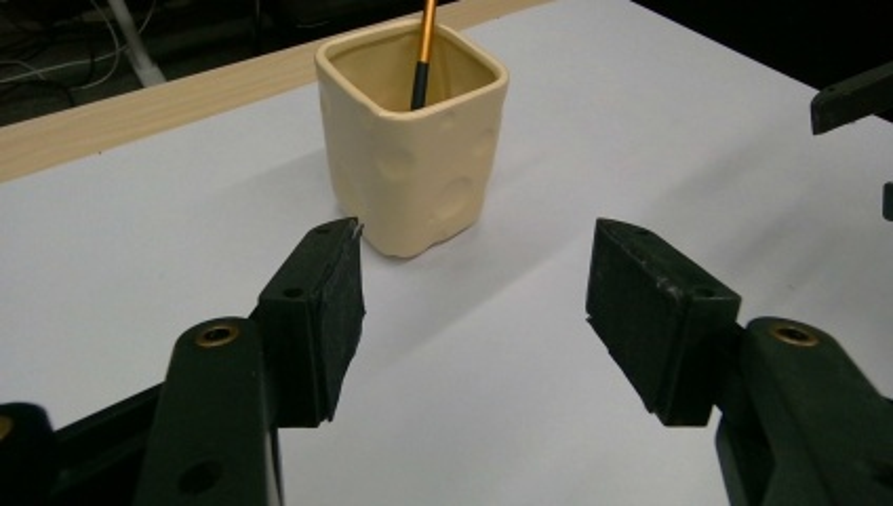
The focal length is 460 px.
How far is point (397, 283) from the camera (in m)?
0.279
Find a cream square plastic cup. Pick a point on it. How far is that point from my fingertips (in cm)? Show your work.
Where the fingertips would meet: at (487, 261), depth ≈ 11.2 cm
Cream square plastic cup: at (411, 157), depth ≈ 21.8 cm
Ahead = object depth - fingertip depth = 21.8 - 11.2 = 10.6 cm
Right of the fingertips ≈ -2.6 cm
Down from the fingertips ≈ -4.8 cm
Total distance = √(ahead² + right² + down²) = √(10.6² + (-2.6)² + (-4.8)²) = 11.9 cm
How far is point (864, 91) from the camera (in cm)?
22.9
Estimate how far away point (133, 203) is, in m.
0.302
